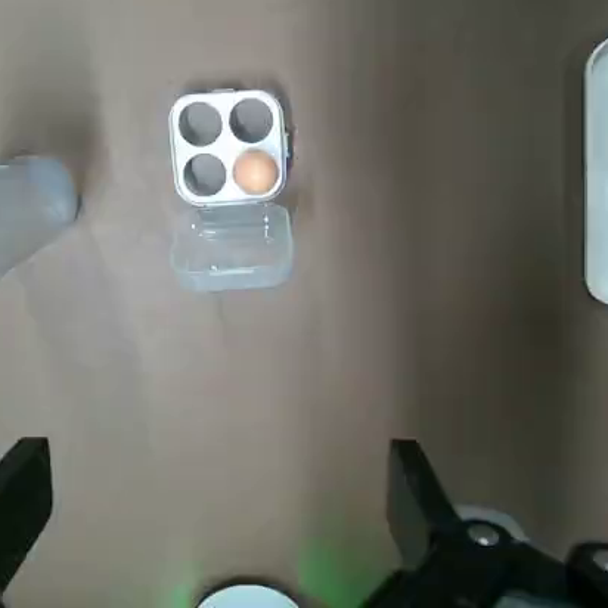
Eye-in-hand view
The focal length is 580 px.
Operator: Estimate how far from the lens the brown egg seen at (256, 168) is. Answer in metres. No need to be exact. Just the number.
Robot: 0.51
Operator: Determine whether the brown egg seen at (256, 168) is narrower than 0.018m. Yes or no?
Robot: no
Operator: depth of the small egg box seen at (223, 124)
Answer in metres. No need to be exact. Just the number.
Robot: 0.52
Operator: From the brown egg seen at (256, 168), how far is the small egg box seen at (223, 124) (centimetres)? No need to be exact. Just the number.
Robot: 5
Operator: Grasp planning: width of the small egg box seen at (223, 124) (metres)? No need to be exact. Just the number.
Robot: 0.11
